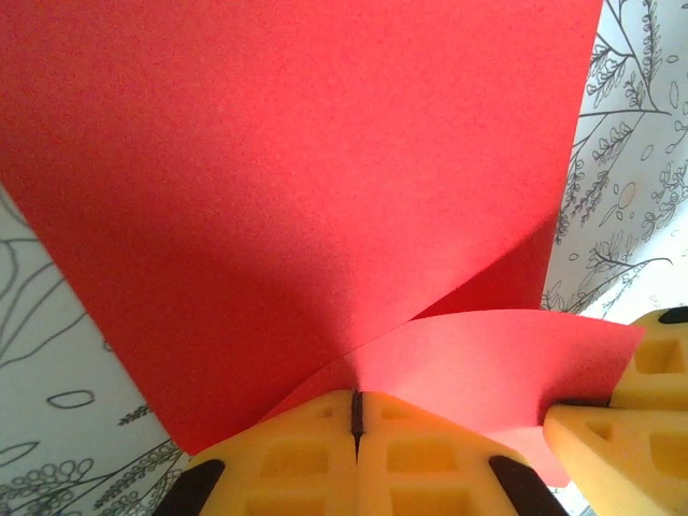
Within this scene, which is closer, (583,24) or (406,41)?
(406,41)

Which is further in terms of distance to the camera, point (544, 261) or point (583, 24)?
point (544, 261)

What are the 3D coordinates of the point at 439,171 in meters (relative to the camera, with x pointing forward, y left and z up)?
(0.080, -0.017, 0.017)

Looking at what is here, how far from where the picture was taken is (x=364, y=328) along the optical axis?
0.283 ft

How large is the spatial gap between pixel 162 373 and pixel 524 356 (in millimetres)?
82

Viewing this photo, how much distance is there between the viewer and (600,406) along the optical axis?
0.110 meters

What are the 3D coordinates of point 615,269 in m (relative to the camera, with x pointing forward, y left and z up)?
(0.150, -0.097, -0.004)

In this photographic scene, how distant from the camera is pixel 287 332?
76 millimetres

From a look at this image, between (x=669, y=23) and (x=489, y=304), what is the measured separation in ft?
0.284

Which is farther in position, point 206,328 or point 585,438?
point 585,438

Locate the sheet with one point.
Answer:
[323,161]

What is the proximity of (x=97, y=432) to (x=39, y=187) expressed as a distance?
3.8 cm

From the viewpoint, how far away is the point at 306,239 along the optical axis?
0.230 ft

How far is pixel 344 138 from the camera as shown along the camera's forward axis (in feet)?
0.218

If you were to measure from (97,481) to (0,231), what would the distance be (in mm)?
43

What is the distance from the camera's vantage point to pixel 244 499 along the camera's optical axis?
0.185 ft

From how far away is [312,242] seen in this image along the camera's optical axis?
0.071m

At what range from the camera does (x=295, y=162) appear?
0.209ft
